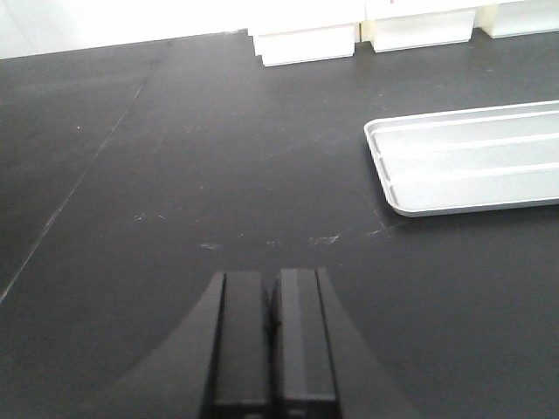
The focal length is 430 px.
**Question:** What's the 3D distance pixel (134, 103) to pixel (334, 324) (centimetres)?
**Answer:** It comes to 55.8 centimeters.

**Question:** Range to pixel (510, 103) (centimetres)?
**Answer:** Its depth is about 44.1 centimeters.

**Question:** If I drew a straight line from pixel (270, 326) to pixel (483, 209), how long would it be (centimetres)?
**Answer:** I get 27.3 centimeters.

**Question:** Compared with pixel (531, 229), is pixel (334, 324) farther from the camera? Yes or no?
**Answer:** No

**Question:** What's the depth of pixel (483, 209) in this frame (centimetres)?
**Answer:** Around 31.7 centimeters.

